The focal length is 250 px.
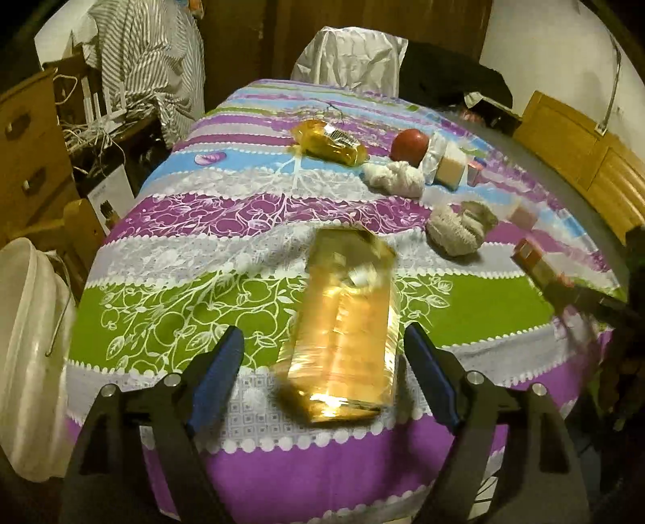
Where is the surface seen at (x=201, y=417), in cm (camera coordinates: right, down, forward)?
(-4.1, 5.0, 6.3)

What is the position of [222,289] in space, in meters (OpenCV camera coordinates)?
(-0.059, 0.013, 0.134)

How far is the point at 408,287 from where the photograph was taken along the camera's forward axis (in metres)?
0.166

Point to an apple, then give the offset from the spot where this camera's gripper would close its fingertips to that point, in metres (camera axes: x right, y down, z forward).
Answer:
[409,144], offset (0.126, -0.218, 0.194)

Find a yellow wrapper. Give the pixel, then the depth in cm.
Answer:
(329, 140), 28.7 cm

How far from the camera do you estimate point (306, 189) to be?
0.791ft

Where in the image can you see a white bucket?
[24, 342]

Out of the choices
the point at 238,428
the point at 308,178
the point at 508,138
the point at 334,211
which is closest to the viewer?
the point at 238,428

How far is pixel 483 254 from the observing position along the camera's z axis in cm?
21.1

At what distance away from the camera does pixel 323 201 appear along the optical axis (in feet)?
0.747

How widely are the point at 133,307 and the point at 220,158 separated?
0.736 ft

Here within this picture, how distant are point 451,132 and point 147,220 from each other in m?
0.896

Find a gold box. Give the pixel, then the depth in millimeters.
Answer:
[345, 321], 112 millimeters

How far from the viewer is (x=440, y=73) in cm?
125.5

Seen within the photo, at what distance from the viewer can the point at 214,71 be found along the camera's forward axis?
1628 millimetres

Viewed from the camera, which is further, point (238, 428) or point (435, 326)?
point (435, 326)

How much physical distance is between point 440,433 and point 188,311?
0.508ft

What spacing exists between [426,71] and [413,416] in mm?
2051

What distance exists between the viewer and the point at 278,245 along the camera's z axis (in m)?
0.168

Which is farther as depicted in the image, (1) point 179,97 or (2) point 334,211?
(1) point 179,97

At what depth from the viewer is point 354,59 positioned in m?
1.143
